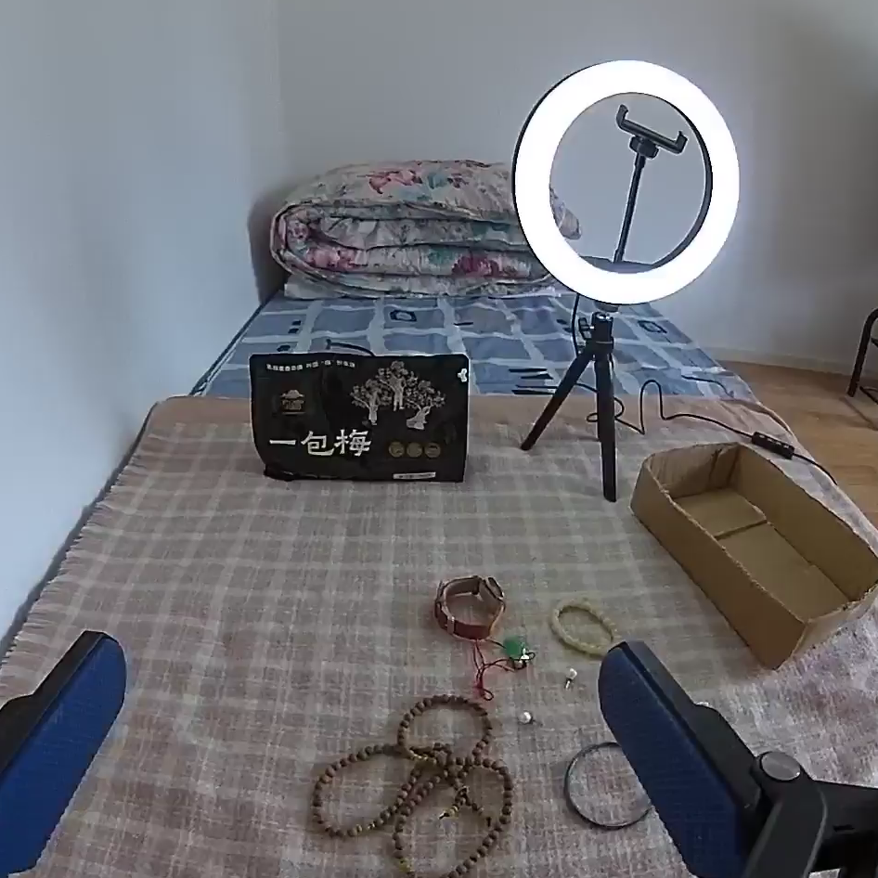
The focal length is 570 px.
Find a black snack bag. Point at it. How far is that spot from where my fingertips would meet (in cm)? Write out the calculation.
Where the fingertips would meet: pixel (355, 627), depth ≈ 13.1 cm
Black snack bag: pixel (326, 413), depth ≈ 61.7 cm
Forward = object depth - fingertip depth = 61.7 - 13.1 = 48.6 cm
Right of the fingertips ≈ -3.2 cm
Down from the fingertips ≈ -10.5 cm
Straight-line distance = √(forward² + right² + down²) = √(48.6² + (-3.2)² + (-10.5)²) = 49.8 cm
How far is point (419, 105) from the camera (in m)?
1.48
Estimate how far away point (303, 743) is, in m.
0.37
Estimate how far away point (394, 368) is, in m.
0.59
